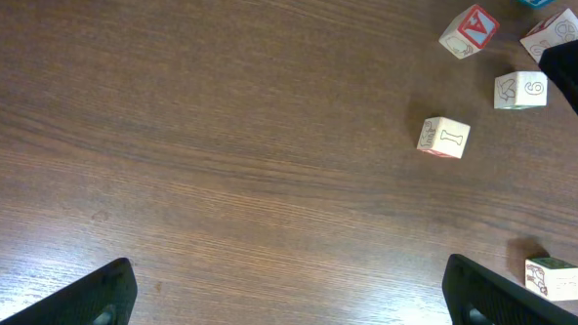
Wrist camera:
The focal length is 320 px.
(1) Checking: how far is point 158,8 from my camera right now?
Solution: 29cm
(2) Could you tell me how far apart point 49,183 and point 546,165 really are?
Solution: 48cm
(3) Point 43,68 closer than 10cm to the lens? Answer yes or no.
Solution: no
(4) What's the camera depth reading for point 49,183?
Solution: 29cm
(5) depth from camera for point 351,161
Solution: 31cm
